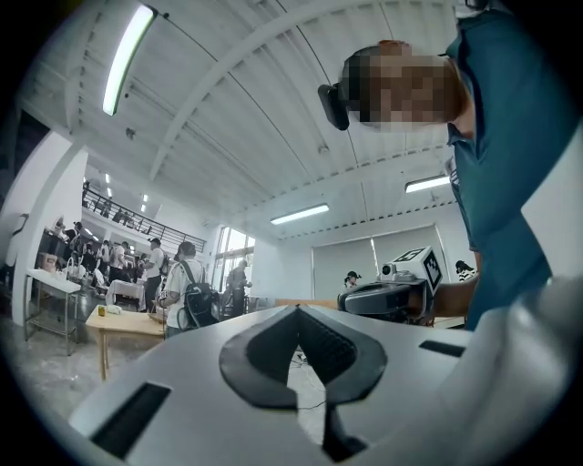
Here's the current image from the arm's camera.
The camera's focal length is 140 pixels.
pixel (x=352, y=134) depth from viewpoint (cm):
134
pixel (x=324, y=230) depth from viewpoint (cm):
389
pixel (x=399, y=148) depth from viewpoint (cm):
139
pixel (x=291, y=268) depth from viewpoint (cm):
411
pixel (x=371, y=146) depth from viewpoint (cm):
145
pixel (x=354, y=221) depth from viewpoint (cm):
334
